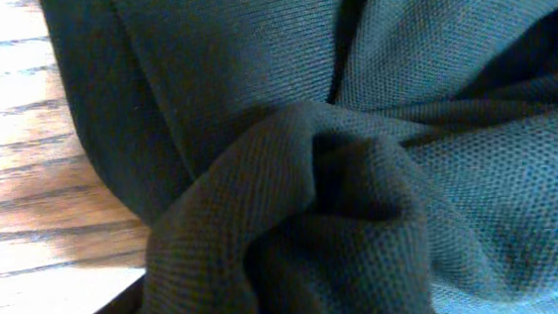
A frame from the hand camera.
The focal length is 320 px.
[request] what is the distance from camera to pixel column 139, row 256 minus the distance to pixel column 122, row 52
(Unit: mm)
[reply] It's 21 millimeters farther away.
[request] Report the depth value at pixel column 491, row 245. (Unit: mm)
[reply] Maybe 74 millimeters.
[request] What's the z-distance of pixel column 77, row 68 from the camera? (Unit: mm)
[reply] Looks like 69 millimeters.
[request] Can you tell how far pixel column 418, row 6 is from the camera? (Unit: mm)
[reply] I'd say 76 millimeters.
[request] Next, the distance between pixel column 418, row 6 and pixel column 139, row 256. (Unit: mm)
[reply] Best guess: 99 millimeters.
